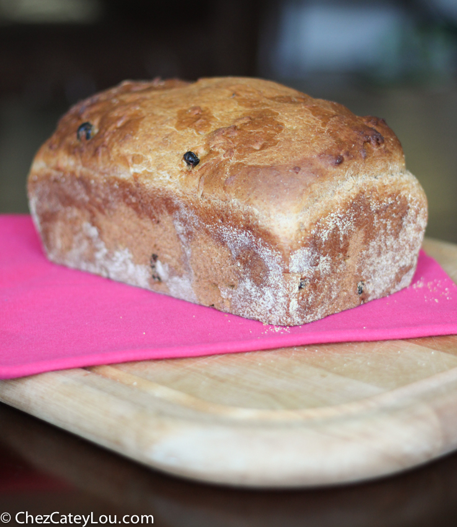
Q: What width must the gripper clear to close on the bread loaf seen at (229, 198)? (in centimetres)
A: The bread loaf seen at (229, 198): about 11.5 centimetres.
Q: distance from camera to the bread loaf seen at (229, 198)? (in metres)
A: Close to 0.471 metres.
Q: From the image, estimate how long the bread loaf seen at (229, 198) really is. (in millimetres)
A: around 200 millimetres
